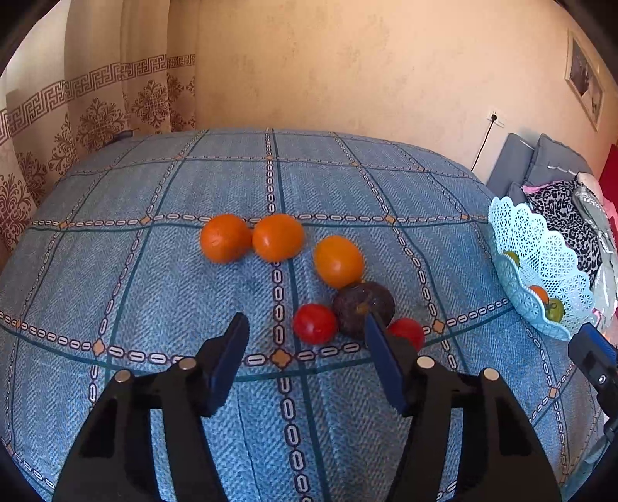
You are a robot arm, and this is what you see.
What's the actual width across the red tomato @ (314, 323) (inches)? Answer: 1.1 in
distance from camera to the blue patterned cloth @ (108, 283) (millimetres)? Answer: 138 mm
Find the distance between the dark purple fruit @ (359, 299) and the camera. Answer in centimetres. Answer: 14.6 cm
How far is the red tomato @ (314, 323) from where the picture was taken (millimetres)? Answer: 134 mm
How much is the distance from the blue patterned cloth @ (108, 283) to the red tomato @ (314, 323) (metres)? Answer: 0.162 m
